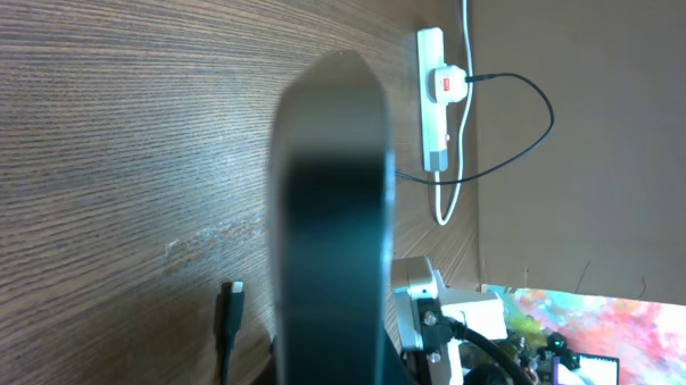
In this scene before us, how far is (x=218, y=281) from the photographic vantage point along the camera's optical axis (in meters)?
0.219

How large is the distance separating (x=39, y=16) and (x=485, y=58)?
84.1cm

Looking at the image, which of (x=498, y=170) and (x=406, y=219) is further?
(x=498, y=170)

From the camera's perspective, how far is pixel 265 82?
9.95 inches

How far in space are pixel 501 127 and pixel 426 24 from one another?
15.51 inches

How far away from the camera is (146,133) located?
18.0 centimetres

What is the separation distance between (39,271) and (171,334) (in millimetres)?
72

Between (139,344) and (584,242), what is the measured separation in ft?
2.955

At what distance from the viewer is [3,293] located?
5.27 inches

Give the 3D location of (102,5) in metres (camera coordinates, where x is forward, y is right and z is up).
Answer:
(0.161, -0.107, 0.084)

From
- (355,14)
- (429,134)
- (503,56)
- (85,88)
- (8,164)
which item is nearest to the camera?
(8,164)

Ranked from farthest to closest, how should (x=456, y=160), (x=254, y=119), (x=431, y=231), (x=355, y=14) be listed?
(x=456, y=160)
(x=431, y=231)
(x=355, y=14)
(x=254, y=119)

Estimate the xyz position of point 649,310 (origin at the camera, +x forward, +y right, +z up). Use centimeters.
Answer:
(201.7, 167.1, -64.6)

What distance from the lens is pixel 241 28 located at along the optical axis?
233mm

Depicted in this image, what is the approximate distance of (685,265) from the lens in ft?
2.432

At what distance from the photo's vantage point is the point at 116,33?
0.167 meters

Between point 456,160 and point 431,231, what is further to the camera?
point 456,160

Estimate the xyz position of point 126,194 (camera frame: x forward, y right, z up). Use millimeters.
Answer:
(172, -102, -1)

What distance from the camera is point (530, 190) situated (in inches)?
33.27

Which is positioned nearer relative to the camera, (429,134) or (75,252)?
(75,252)

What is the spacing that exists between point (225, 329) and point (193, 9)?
186mm

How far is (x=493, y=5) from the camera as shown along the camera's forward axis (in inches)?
30.92

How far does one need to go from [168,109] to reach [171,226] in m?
0.061
